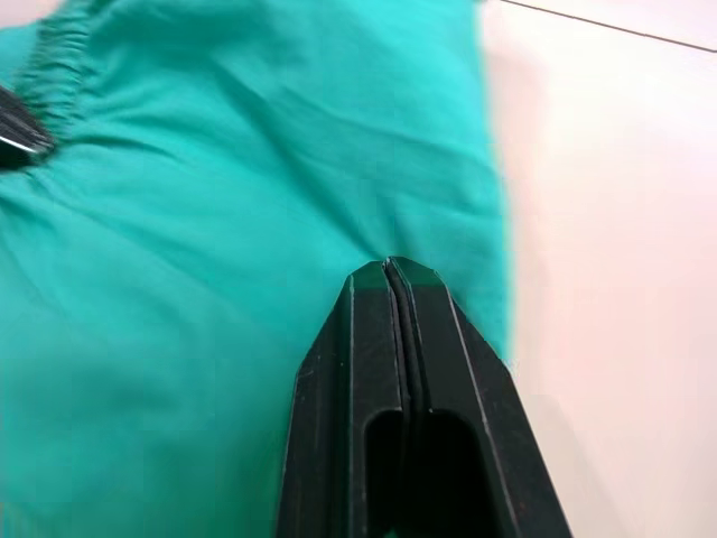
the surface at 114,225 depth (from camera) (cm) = 10.5
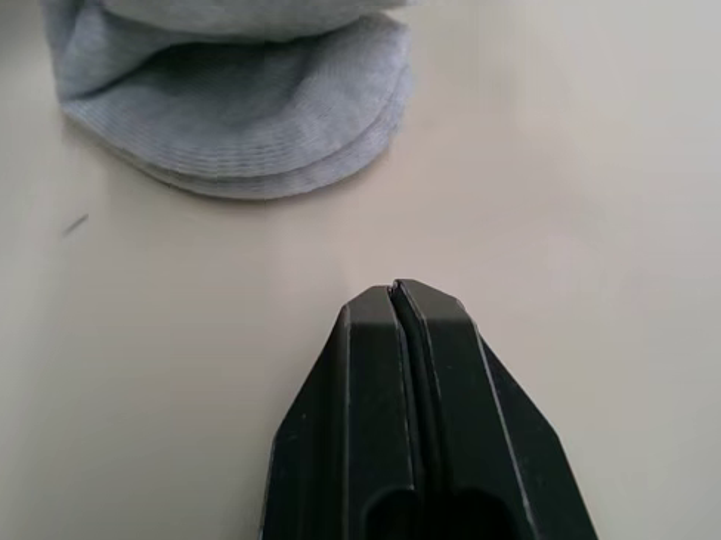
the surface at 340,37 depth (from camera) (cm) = 15.5
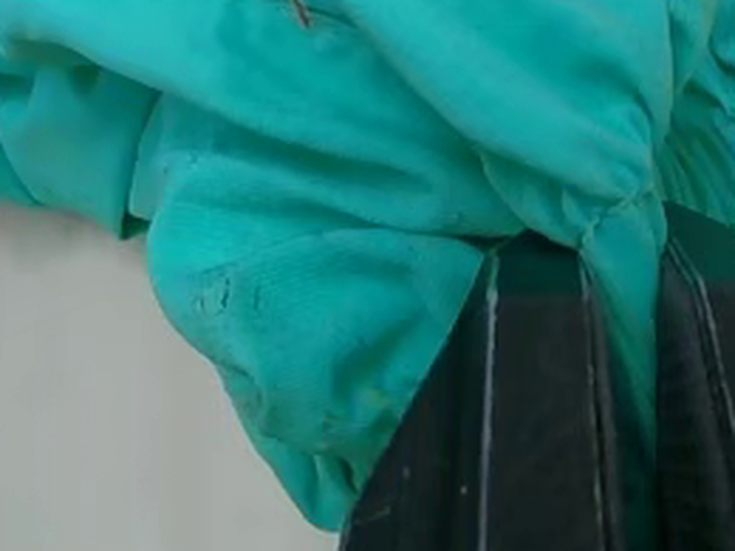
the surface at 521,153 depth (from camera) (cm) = 8.5
